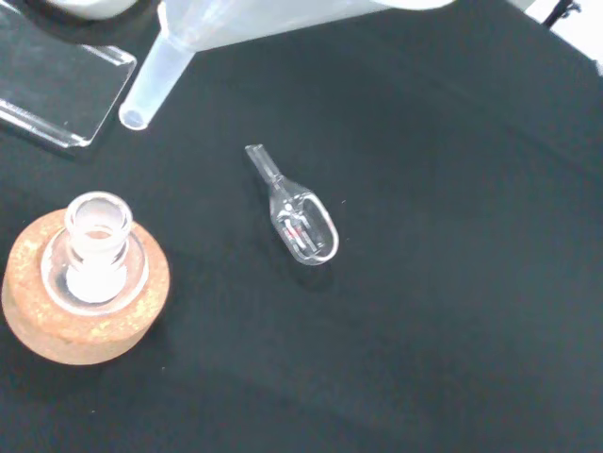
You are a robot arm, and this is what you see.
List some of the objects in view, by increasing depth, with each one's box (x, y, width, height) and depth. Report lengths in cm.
- round cork stand: [2, 210, 168, 155], 27.2 cm
- round-bottom glass flask: [41, 192, 108, 123], 28.2 cm
- clear glass tray: [0, 0, 137, 148], 38.1 cm
- clear glass scoop: [246, 144, 93, 121], 41.4 cm

